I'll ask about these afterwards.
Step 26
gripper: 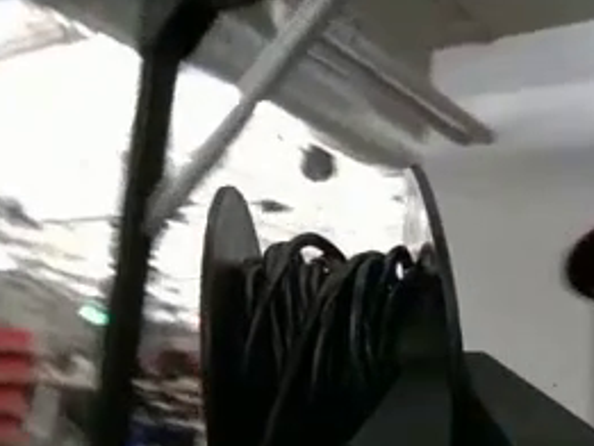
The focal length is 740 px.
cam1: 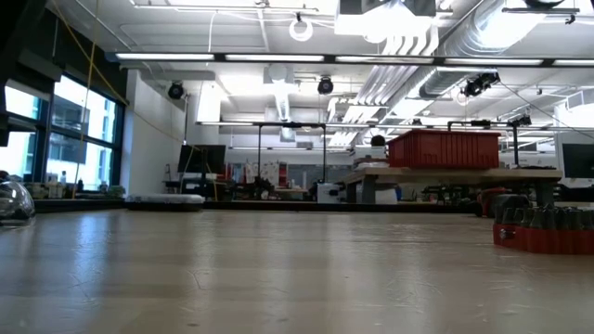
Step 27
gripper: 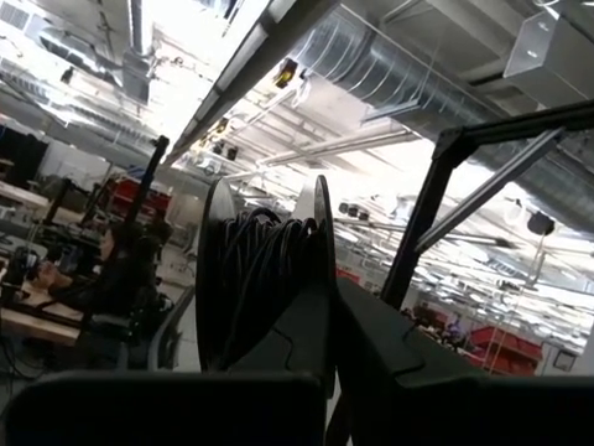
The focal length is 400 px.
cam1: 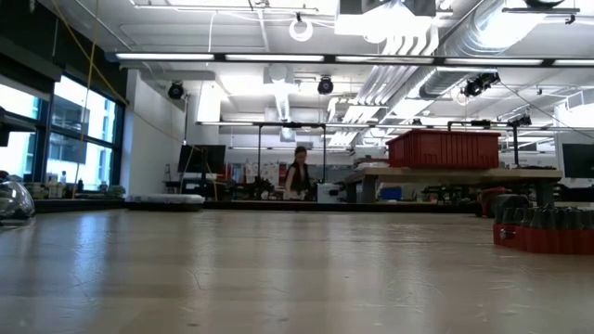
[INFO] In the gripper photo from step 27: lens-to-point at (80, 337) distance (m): 1.87
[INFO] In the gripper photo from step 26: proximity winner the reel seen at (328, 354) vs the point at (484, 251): reel seen at (328, 354)
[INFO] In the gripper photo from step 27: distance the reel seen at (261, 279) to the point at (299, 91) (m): 3.95
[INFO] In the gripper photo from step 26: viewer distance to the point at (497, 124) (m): 3.64
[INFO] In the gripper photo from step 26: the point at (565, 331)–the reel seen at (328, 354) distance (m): 3.34
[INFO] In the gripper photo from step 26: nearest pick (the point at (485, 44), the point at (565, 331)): point at (565, 331)
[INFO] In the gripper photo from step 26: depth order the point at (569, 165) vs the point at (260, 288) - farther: point at (569, 165)
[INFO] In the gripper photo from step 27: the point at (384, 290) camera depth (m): 0.74
